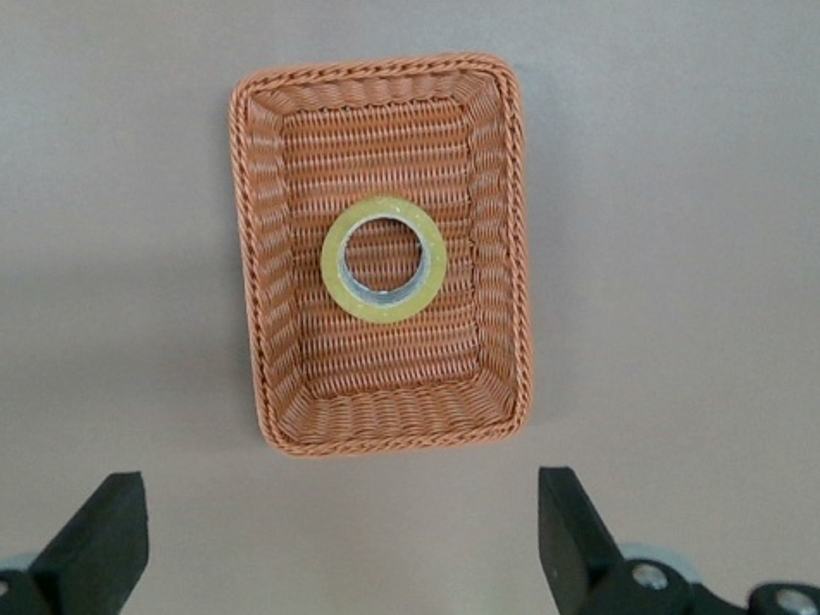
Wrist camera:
Does the hand's line of travel pass the tape at a distance of 3 cm or less? No
How far must I push the gripper forward so the fingertips line up with the tape? Around 42.7 cm forward.
